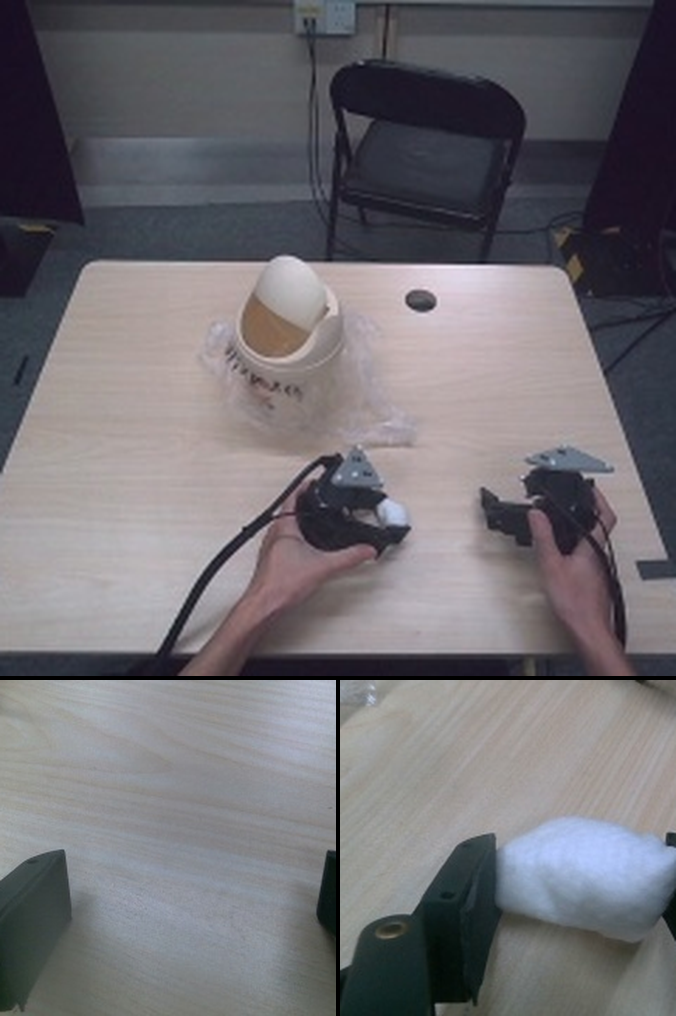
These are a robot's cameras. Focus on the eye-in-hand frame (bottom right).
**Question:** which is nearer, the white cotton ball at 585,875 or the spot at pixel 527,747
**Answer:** The white cotton ball at 585,875 is in front.

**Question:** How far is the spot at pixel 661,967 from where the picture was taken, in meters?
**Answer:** 0.10 meters.

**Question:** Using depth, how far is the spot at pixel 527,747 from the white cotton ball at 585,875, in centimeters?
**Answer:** Around 8 centimeters.

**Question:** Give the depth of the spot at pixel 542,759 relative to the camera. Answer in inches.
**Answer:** It's about 6 inches away.

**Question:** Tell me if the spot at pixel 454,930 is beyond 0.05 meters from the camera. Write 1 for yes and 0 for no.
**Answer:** 1

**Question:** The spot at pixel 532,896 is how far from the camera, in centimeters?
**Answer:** Roughly 9 centimeters from the viewpoint.

